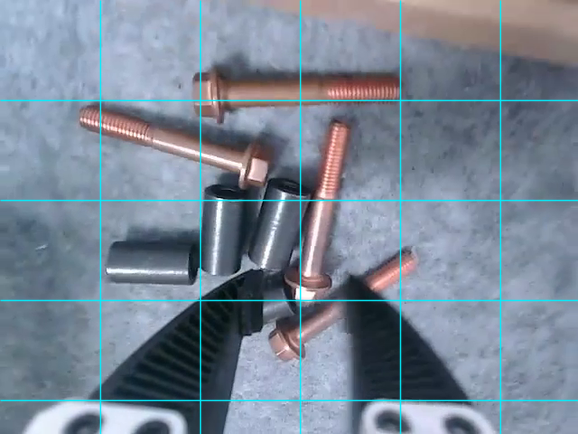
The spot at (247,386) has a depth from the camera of 210 mm.
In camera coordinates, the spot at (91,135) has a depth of 165 mm.
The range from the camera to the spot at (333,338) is 198 mm.
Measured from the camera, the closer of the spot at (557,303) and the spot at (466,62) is the spot at (466,62).
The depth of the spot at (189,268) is 168 mm.
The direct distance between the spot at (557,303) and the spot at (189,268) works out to 167 mm.
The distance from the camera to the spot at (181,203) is 174 mm.
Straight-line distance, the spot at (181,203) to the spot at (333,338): 96 mm.
